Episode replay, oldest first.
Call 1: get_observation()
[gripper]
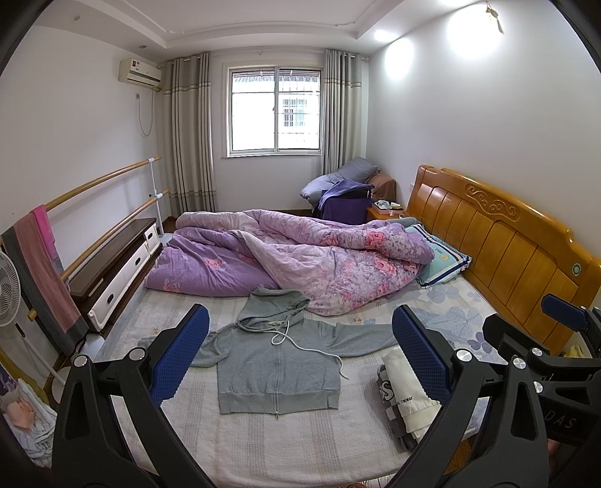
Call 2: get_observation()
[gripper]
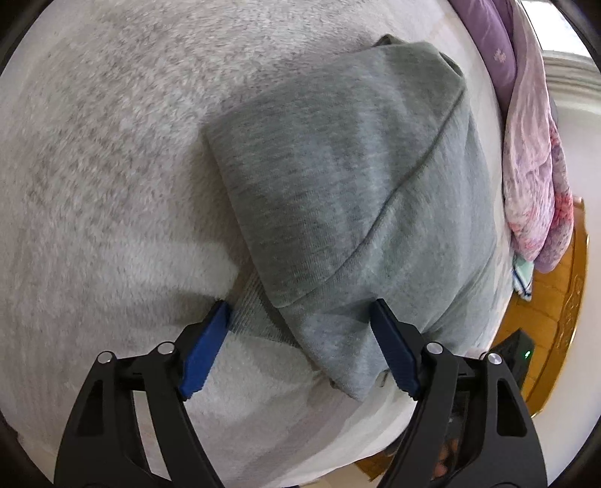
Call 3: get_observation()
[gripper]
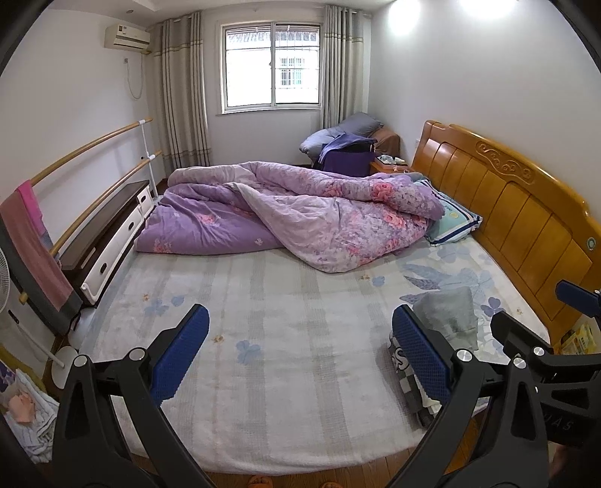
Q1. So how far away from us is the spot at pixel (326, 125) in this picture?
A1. 10 ft

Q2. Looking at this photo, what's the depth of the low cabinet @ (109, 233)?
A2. 5 ft

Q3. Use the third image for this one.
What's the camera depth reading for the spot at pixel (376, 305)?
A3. 3 ft

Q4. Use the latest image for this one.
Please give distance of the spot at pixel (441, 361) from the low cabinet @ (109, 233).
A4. 7 ft

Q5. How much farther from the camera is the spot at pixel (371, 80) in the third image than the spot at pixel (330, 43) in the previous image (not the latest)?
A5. 8 ft

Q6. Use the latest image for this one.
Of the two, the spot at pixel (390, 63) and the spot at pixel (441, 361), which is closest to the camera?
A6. The spot at pixel (441, 361)

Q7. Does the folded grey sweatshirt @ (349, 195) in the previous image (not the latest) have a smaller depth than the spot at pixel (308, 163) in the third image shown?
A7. Yes

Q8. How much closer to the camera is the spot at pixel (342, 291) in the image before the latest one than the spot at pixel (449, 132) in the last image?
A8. 4 ft

